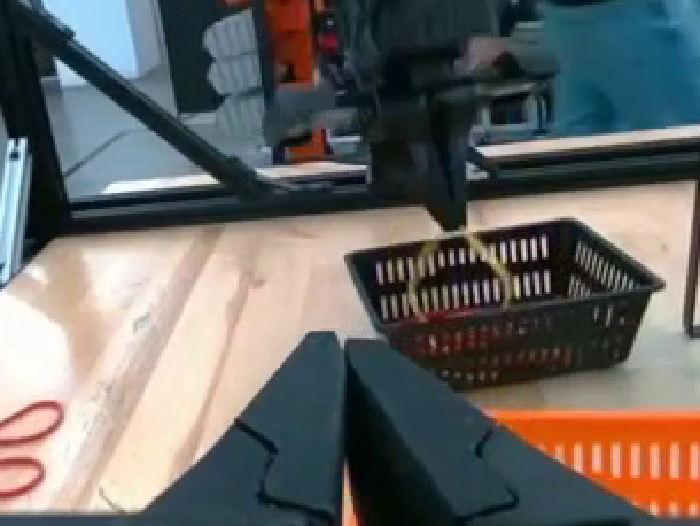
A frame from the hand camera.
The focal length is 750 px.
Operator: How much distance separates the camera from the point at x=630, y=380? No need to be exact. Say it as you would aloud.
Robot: Forty-four centimetres
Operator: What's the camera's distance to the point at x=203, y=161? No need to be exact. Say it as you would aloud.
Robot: Seventy-three centimetres
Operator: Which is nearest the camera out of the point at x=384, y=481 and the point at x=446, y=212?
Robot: The point at x=384, y=481
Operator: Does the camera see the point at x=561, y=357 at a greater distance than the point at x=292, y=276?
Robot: No
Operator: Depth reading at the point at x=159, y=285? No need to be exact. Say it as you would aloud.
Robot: Sixty-two centimetres
